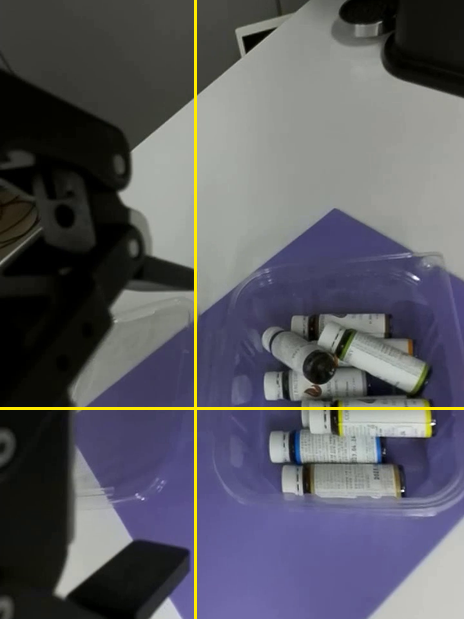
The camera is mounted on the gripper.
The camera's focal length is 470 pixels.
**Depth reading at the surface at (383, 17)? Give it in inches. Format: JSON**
{"estimate_in": 23.8}

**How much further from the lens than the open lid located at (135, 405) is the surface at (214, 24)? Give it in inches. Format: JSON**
{"estimate_in": 34.8}

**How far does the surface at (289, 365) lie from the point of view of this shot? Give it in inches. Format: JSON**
{"estimate_in": 13.8}

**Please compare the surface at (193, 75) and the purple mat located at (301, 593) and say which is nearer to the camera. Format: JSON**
{"estimate": "purple mat located at (301, 593)"}

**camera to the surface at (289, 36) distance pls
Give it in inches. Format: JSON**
{"estimate_in": 27.5}

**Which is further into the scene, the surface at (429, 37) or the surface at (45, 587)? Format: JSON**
{"estimate": "surface at (429, 37)"}

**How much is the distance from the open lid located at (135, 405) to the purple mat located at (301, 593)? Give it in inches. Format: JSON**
{"estimate_in": 7.6}

